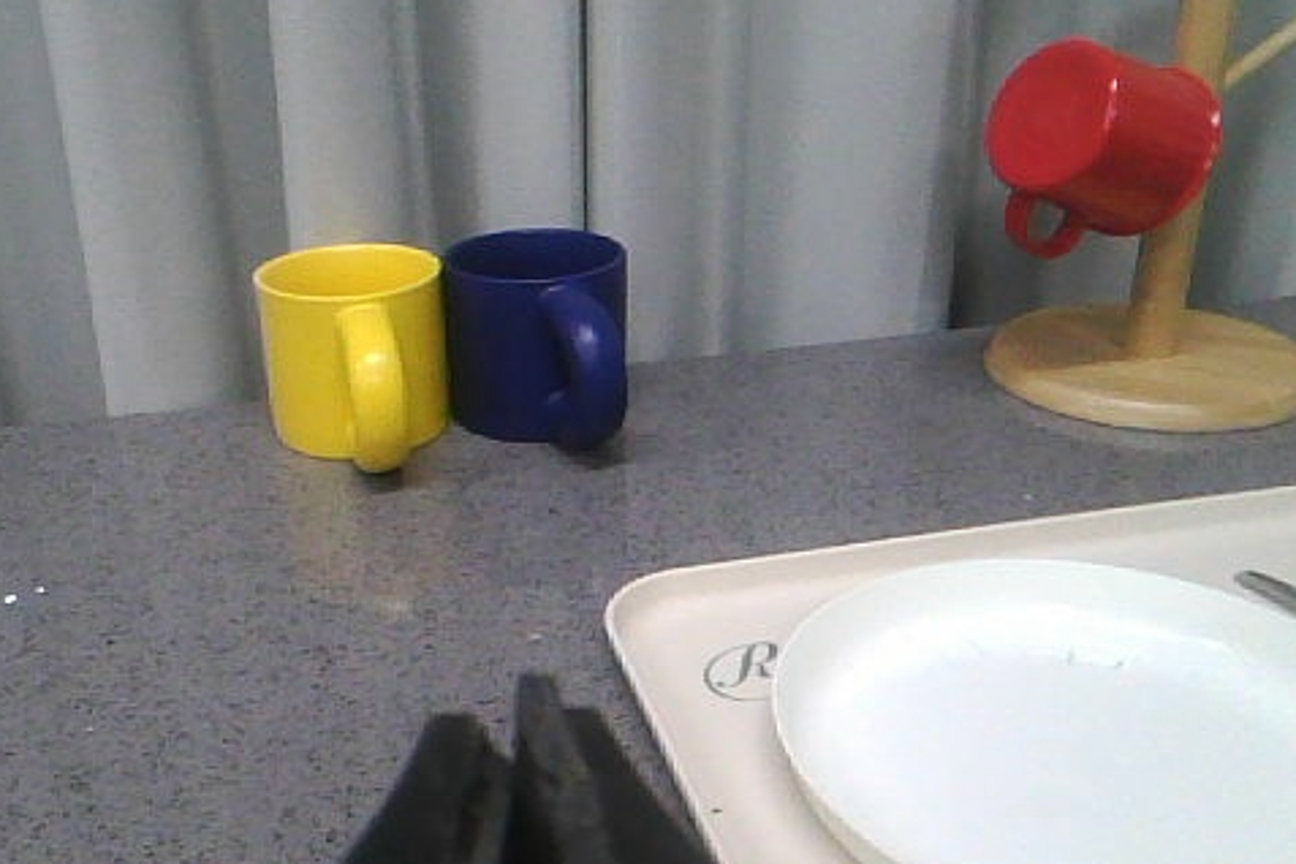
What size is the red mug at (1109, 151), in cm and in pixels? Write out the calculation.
Actual size ≈ 8.9 cm
Endpoints: (1082, 39), (1129, 234)
Size in pixels = √((1129 - 1082)² + (234 - 39)²) = 201 px
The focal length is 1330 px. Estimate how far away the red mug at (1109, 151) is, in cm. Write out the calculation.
Distance from the camera = focal length · actual size / size in pixels = 1330 · 8.9 / 201 = 58.9 cm
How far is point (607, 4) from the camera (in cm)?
63.8
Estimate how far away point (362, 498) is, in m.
0.592
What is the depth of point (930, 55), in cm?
67.1
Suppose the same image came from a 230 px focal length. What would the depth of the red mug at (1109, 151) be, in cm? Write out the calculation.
Distance from the camera = focal length · actual size / size in pixels = 230 · 8.9 / 201 = 10.2 cm
